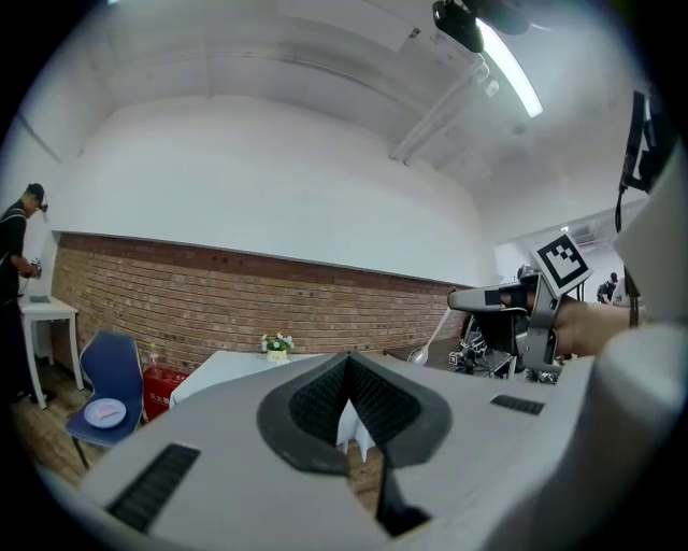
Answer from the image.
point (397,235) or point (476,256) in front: Point (397,235)
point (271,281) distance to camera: 1086 mm
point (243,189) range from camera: 942 mm
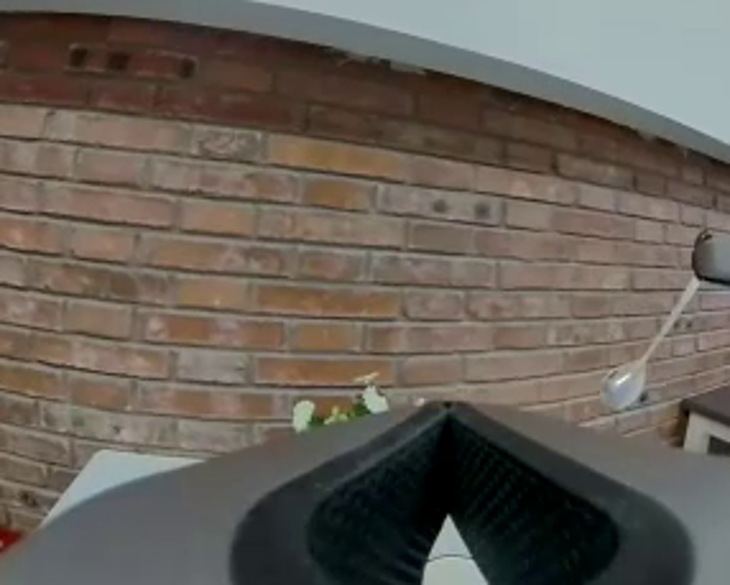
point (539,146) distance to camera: 658 mm
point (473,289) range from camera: 673 mm
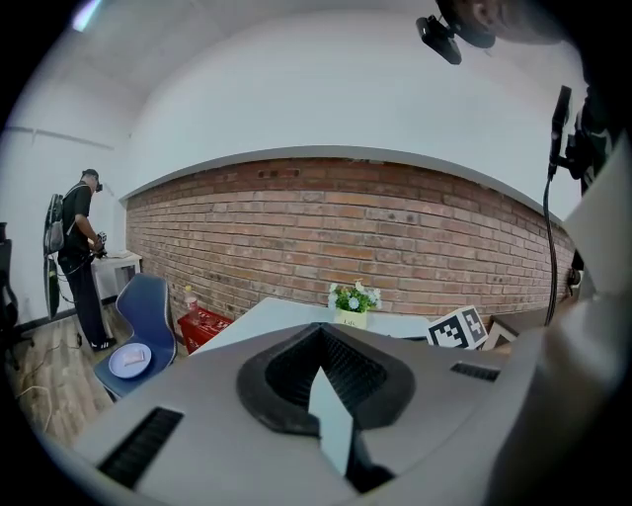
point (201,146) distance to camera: 584 mm
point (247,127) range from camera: 526 mm
